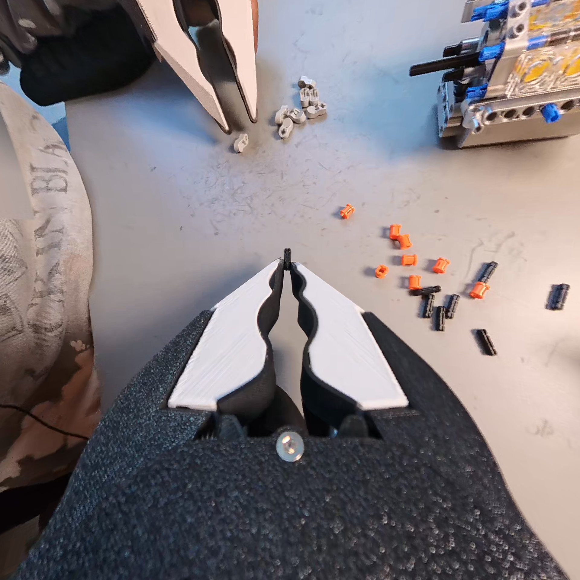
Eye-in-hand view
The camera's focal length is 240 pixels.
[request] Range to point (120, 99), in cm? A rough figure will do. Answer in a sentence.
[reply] The distance from the camera to point (120, 99) is 26 centimetres.
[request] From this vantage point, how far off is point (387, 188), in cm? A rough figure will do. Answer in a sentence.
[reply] In camera coordinates, point (387, 188) has a depth of 17 centimetres.
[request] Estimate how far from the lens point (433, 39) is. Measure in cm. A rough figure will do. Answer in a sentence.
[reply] The z-distance from the camera to point (433, 39) is 19 centimetres.
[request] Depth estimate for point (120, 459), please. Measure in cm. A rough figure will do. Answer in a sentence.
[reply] Point (120, 459) appears at a camera distance of 5 centimetres.
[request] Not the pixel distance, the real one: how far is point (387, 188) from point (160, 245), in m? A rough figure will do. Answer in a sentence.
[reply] The straight-line distance between point (387, 188) and point (160, 245) is 0.19 metres.
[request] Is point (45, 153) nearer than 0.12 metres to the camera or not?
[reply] No.
